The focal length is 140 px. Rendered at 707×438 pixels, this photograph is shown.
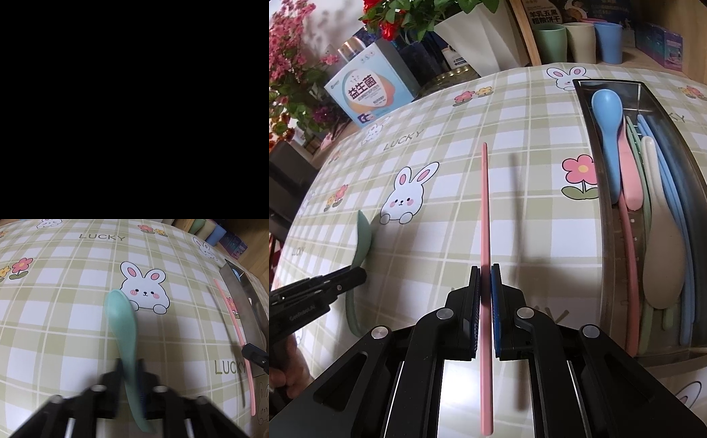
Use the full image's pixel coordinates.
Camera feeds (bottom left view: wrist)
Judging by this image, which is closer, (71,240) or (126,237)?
(71,240)

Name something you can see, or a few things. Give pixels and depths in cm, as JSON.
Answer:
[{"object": "mint-green plastic spoon", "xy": [120, 317], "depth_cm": 14.5}]

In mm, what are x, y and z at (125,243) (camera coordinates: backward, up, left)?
(-229, 164, 16)

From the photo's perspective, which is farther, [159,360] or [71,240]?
[71,240]

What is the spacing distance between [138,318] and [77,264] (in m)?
0.12

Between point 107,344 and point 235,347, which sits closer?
point 107,344

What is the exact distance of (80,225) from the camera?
0.24 metres

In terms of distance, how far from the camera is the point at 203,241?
0.36m

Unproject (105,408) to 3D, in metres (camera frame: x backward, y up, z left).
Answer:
(-0.064, -0.043, 0.015)

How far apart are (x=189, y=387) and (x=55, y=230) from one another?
1.247 ft

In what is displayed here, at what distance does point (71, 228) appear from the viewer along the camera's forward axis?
0.22 meters

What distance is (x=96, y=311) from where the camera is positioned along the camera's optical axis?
0.495 feet

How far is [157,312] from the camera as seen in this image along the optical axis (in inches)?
6.77

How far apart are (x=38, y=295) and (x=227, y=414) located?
0.30m

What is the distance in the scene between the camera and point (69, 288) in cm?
15.5

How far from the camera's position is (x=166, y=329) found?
0.540 ft

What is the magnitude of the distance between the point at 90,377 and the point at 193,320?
153 mm

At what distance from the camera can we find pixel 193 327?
0.584ft
